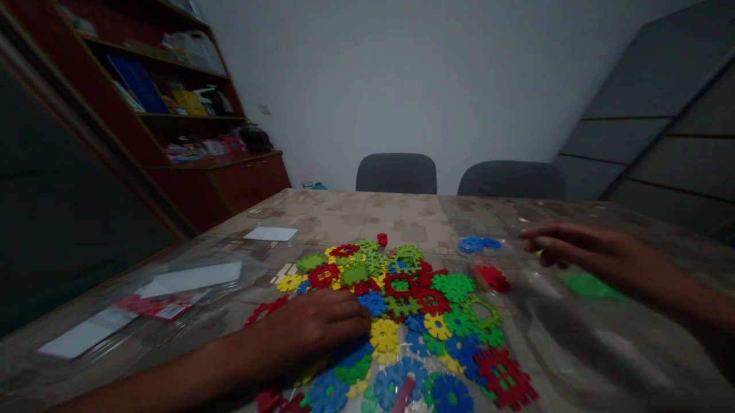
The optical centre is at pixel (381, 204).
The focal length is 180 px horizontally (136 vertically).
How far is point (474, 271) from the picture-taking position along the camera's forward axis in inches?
13.35

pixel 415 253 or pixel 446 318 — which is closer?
pixel 446 318

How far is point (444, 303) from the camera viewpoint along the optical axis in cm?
27.8

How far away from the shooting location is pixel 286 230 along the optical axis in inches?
18.91

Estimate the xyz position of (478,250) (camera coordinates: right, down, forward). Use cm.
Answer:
(21.4, 13.6, 40.0)

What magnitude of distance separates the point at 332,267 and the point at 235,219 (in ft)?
1.312

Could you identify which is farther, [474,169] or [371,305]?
[474,169]

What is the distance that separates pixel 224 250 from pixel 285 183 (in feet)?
4.937

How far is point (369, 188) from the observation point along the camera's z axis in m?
0.868

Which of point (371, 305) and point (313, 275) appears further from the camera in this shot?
point (313, 275)

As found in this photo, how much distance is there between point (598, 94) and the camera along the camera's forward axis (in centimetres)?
127.0

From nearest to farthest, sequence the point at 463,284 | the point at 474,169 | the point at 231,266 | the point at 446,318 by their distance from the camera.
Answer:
the point at 446,318, the point at 463,284, the point at 231,266, the point at 474,169

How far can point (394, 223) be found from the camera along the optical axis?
1.706 ft

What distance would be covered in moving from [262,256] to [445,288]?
36.5cm

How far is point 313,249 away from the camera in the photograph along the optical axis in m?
0.410

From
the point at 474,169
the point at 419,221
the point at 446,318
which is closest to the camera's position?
the point at 446,318

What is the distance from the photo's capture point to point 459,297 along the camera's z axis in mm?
286

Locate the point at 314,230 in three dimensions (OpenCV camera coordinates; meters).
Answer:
(-0.180, 0.093, 0.485)

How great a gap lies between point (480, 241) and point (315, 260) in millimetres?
380

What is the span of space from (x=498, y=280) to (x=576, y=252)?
17.0 centimetres

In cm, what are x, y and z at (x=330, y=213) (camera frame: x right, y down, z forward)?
(-15.9, 4.0, 56.1)

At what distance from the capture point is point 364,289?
287 millimetres

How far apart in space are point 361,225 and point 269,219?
27.4 cm
